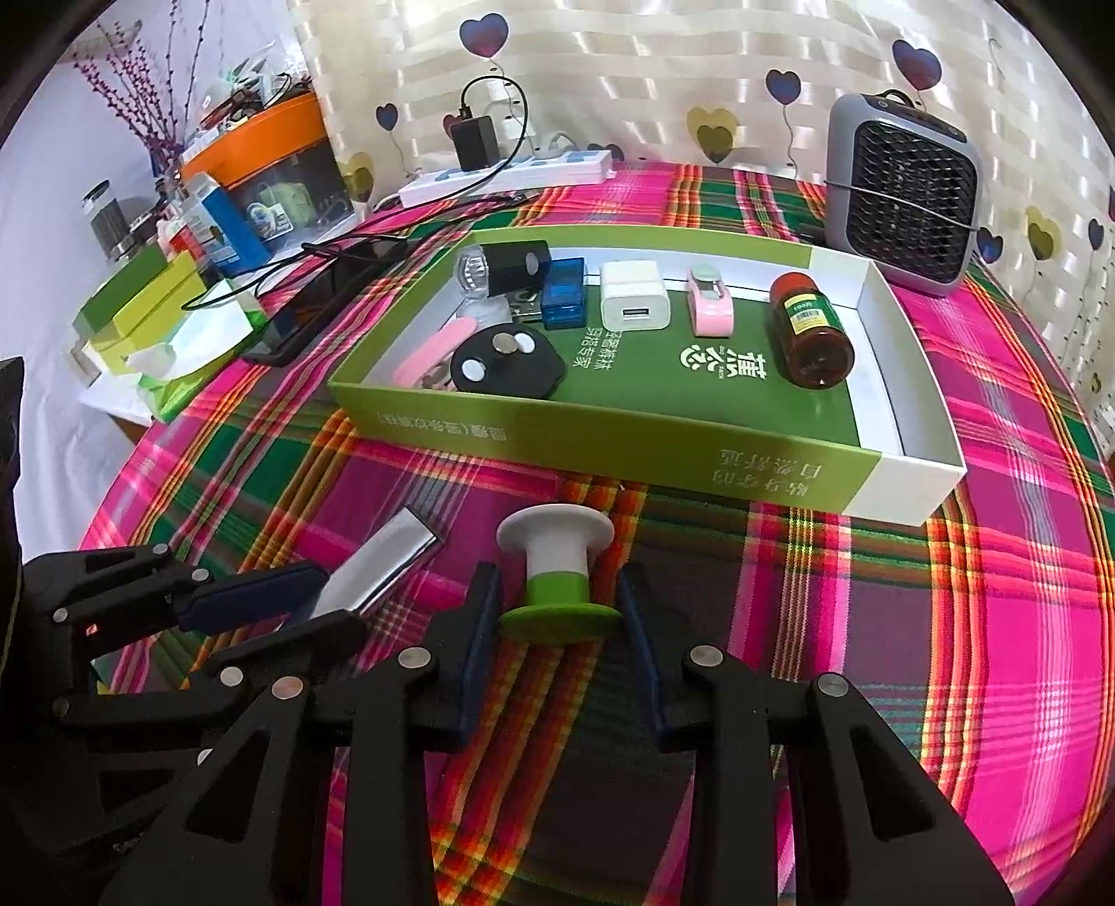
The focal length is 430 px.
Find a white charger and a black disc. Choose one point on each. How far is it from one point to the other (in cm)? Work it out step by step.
White charger: pixel (635, 300), depth ≈ 18.6 cm
Black disc: pixel (506, 362), depth ≈ 17.0 cm
Gap in the image plane ≈ 6.7 cm
Depth gap = 18.6 − 17.0 = 1.6 cm
Total distance = √(gap in the image plane² + depth gap²) = √(6.7² + 1.6²) = 6.9 cm
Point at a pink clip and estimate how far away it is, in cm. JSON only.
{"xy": [711, 303], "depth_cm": 17.3}
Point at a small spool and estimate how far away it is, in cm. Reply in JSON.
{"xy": [556, 564], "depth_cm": 11.2}
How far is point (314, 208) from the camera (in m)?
0.44
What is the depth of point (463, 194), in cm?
41.2
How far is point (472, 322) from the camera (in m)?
0.18
